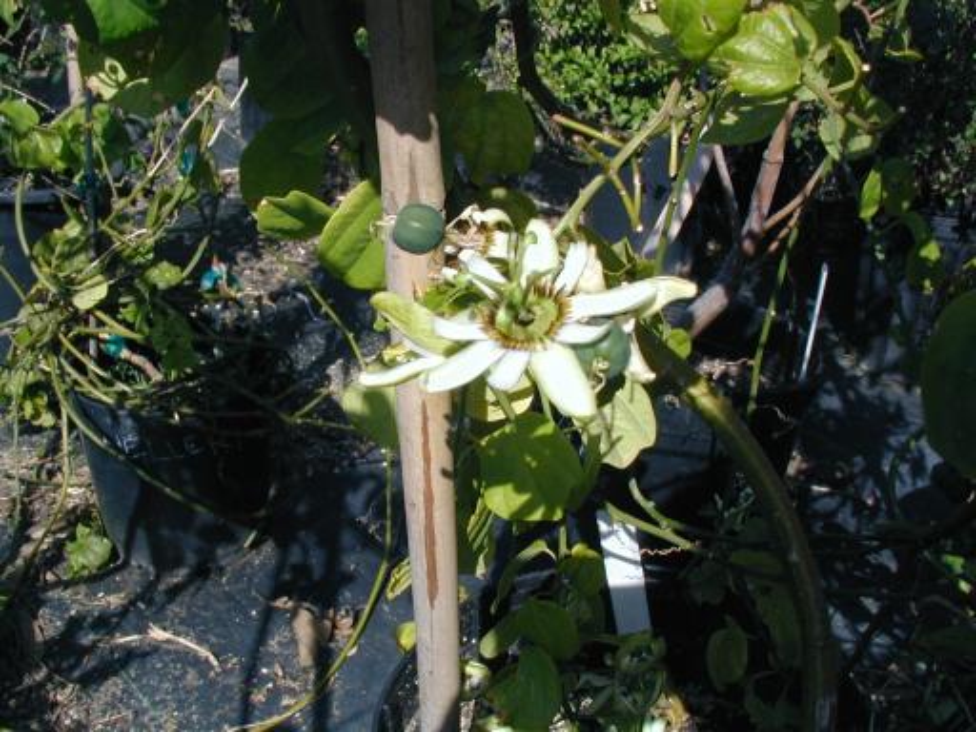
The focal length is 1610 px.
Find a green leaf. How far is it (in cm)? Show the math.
Location: (355, 241)
Opposite edges: (351, 286), (363, 182)
Size in pixels = sqrt((363 - 351)**2 + (286 - 182)**2) = 105 px
True size ~ 4.6 cm
Depth = focal length * true size / size in pixels = 1610 * 4.6 / 105 = 70.5 cm
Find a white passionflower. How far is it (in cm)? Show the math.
Location: (532, 323)
Opposite edges: (365, 384), (685, 281)
Size in pixels = sqrt((685 - 365)**2 + (384 - 281)**2) = 336 px
True size ~ 12.7 cm
Depth = focal length * true size / size in pixels = 1610 * 12.7 / 336 = 60.9 cm
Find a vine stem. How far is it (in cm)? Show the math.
Location: (624, 157)
Opposite edges: (555, 235), (681, 79)
Size in pixels = sqrt((681 - 555)**2 + (235 - 79)**2) = 201 px
True size ~ 8.7 cm
Depth = focal length * true size / size in pixels = 1610 * 8.7 / 201 = 69.7 cm
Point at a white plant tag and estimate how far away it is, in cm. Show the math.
Location: (624, 574)
Opposite edges: (605, 511), (637, 631)
Size in pixels = sqrt((637 - 605)**2 + (631 - 511)**2) = 124 px
True size ~ 7.5 cm
Depth = focal length * true size / size in pixels = 1610 * 7.5 / 124 = 97.4 cm
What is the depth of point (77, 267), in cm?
139.9
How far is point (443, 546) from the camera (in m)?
0.707
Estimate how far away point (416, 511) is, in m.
0.701
